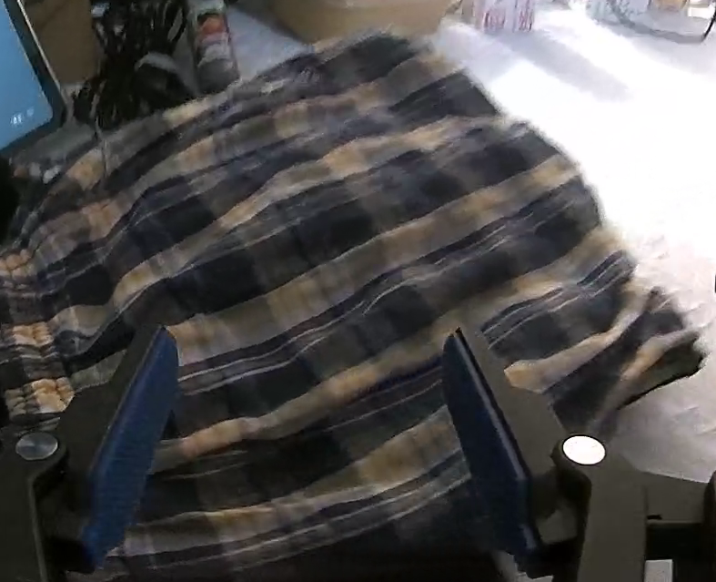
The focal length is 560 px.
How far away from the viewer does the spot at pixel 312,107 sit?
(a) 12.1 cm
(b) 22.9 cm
(b)
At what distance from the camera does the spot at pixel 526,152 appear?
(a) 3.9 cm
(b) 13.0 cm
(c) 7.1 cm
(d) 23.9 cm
(d)
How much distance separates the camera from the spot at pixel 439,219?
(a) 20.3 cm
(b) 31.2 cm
(a)
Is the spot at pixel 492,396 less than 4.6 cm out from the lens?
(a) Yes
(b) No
(b)
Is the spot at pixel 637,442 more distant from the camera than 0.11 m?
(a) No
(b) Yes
(b)
